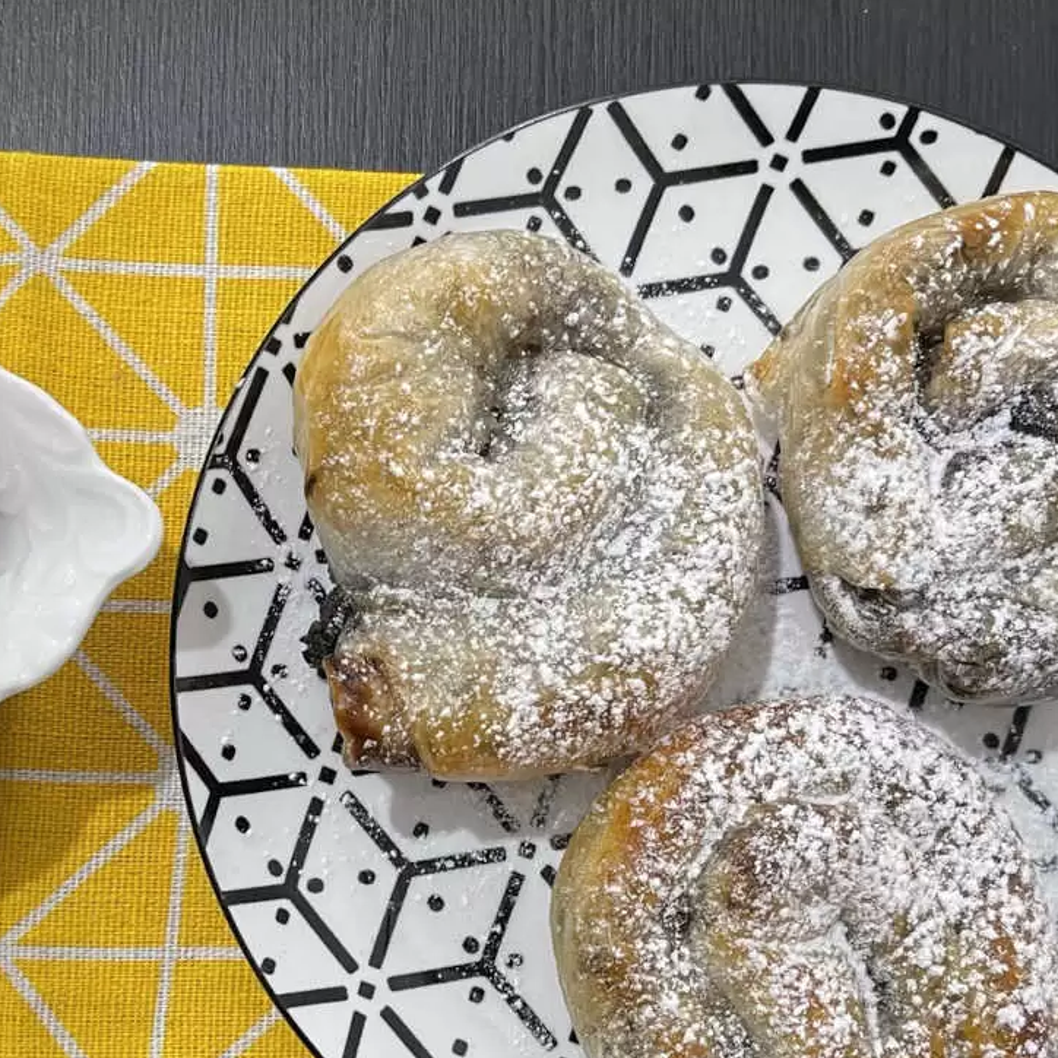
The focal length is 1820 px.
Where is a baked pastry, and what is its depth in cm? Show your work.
Position in the image: (520, 507)
Edges: (480, 237), (558, 770)
Span in pixels = √((558 - 480)² + (770 - 237)²) = 539 px
Physical span ≈ 8.8 cm
Depth = focal length · physical span / span in pixels = 1820 · 8.8 / 539 = 29.7 cm
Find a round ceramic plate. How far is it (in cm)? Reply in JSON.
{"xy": [474, 861], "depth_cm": 32.4}
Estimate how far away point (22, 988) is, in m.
0.331
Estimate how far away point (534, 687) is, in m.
0.296
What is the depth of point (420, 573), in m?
0.299
